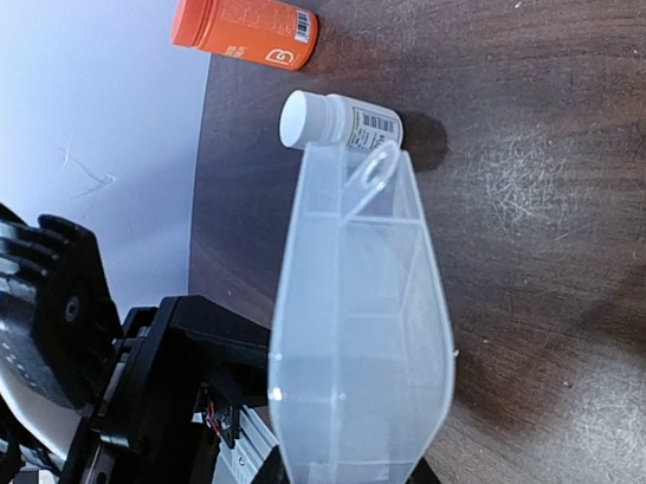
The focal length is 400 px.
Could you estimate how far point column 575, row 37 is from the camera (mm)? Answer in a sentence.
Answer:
From where the picture was taken, point column 575, row 37 is about 121 mm away.
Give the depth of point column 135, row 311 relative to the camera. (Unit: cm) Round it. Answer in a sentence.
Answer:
The estimated depth of point column 135, row 311 from the camera is 17 cm.
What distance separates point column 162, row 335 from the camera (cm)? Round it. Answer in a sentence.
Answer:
Looking through the camera, point column 162, row 335 is about 15 cm away.
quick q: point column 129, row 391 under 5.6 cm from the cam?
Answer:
Nope.
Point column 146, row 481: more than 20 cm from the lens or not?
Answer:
Nope.
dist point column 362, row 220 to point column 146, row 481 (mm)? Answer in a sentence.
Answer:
Point column 362, row 220 and point column 146, row 481 sit about 131 mm from each other.
